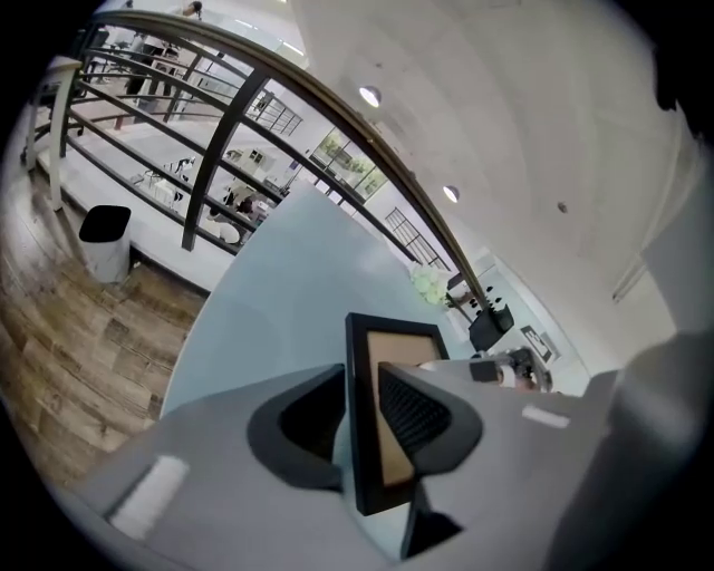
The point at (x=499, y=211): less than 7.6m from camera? yes
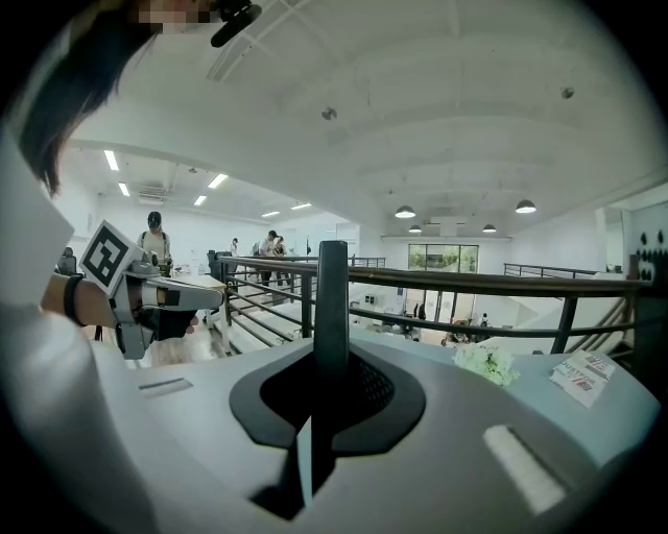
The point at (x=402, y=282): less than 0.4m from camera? no
